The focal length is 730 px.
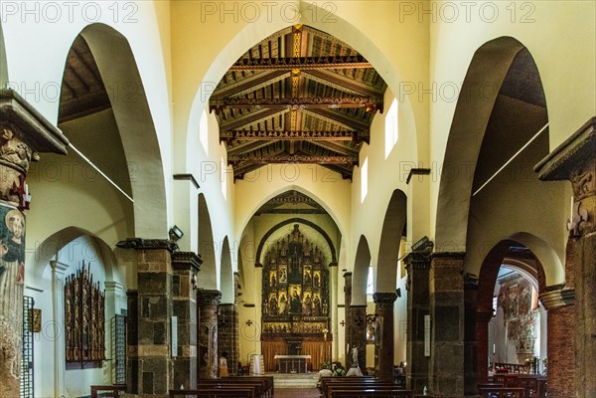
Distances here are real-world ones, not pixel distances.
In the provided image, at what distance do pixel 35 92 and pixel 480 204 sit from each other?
963 centimetres

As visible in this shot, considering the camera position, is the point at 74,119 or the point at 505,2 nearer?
the point at 505,2

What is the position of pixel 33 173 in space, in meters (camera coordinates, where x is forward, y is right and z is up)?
(14.34, -5.18, 0.50)

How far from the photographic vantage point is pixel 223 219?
23031 mm

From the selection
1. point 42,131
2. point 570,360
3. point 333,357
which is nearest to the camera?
point 42,131

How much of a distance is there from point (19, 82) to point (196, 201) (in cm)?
836

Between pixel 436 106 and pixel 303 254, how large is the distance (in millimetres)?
24297

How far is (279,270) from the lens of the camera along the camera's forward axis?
3644 cm

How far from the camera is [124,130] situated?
11797 mm

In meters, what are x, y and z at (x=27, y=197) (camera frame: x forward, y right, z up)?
(5.61, -2.07, 0.01)

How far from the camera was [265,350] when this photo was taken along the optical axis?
116 feet

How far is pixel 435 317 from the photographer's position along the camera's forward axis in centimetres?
1198

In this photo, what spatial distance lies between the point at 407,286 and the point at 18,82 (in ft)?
29.3

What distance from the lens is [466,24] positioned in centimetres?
1034

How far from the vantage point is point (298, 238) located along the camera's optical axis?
118ft

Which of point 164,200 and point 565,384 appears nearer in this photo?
point 164,200

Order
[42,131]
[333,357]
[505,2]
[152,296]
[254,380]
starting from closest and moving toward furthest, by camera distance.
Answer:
[42,131], [505,2], [152,296], [254,380], [333,357]

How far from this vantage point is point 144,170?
12289mm

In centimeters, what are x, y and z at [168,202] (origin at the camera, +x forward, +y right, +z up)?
(1273, -225, -6)

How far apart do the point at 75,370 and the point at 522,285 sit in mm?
15770

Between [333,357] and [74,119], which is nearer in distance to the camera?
[74,119]

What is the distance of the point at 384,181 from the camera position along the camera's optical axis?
1830 cm

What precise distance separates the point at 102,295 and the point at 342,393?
9733mm
